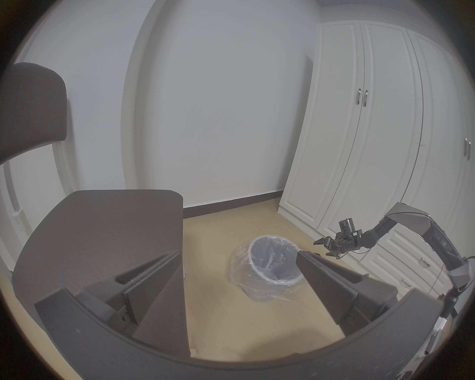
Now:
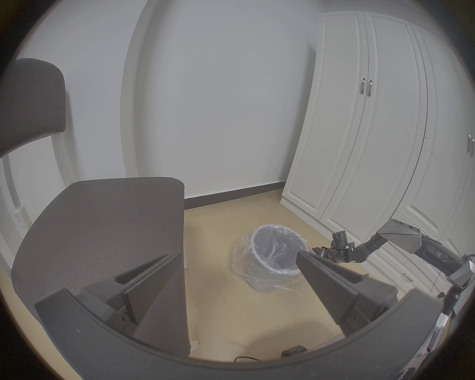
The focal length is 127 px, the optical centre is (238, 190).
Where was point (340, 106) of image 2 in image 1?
[336, 116]
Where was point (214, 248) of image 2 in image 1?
[212, 258]
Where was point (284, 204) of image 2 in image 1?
[281, 213]
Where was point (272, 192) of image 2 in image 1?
[269, 201]
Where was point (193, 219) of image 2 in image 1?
[192, 229]
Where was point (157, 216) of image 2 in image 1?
[157, 230]
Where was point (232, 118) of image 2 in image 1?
[230, 129]
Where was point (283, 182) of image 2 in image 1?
[280, 192]
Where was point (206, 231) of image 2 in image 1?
[204, 241]
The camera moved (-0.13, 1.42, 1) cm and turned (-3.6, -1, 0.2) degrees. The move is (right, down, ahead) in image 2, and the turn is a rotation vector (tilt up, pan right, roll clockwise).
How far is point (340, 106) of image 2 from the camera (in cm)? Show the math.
Same point in image 1: (336, 116)
Lens distortion: too large to triangulate
Estimated depth ≈ 58.3 cm
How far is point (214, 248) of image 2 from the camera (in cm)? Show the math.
Same point in image 1: (212, 258)
Lens distortion: too large to triangulate
Estimated depth ≈ 64.8 cm
